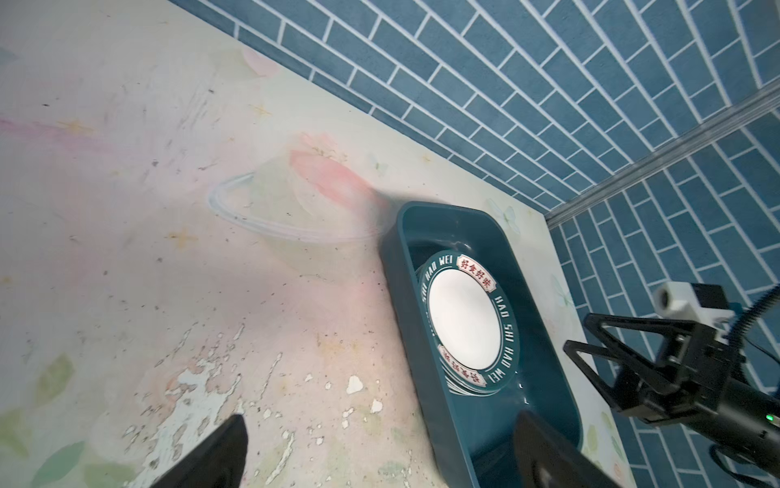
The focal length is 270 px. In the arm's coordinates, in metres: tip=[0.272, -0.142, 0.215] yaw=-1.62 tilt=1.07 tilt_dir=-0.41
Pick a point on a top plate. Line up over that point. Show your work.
Top plate: at (462, 322)
Where the gripper would land: (251, 428)
Gap right in the picture ≈ 0.238 m
Gap up in the picture ≈ 0.114 m
Picture right, in the arm's axes = (cos(yaw), sin(yaw)) = (cos(-1.62), sin(-1.62)) = (-0.049, -0.999)
Picture up, in the arm's axes = (-sin(yaw), cos(yaw)) = (0.999, -0.049)
Move = gap right · picture right + gap up · picture up = 0.238 · (-0.049, -0.999) + 0.114 · (0.999, -0.049) = (0.102, -0.243) m
Goal = tip + move = (0.272, -0.142) + (0.102, -0.243) = (0.374, -0.385) m
Distance to move = √(0.102² + (-0.243)²) = 0.264 m
Lined up to begin with (within 0.02 m)? 0.264 ≥ 0.02, so no
